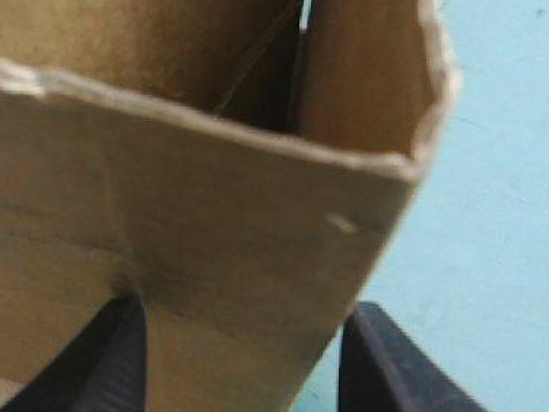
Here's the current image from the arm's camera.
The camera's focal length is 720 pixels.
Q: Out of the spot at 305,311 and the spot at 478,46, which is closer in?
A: The spot at 305,311.
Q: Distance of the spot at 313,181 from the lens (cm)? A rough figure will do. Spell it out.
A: Eight centimetres.
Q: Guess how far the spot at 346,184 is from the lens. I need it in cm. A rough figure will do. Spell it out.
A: Eight centimetres.
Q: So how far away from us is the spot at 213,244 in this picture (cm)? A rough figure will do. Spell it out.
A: Ten centimetres.
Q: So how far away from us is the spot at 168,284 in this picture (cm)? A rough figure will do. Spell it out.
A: Twelve centimetres.
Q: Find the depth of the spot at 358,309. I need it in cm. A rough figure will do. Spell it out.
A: Twelve centimetres.
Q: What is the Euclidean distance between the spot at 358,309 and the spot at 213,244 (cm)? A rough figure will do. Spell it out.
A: Three centimetres.
